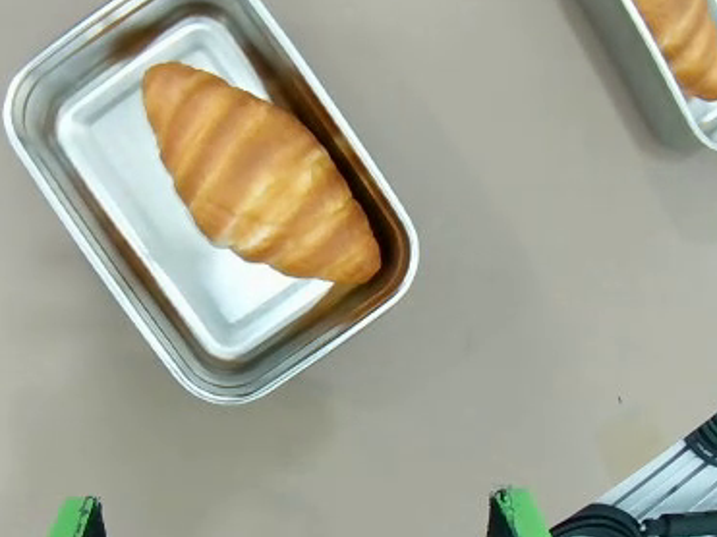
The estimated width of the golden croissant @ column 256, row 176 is 6.6 centimeters.
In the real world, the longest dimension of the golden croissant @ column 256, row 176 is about 12.3 centimeters.
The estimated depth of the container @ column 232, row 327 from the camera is 36.5 centimeters.
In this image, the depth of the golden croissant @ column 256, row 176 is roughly 31.0 centimeters.
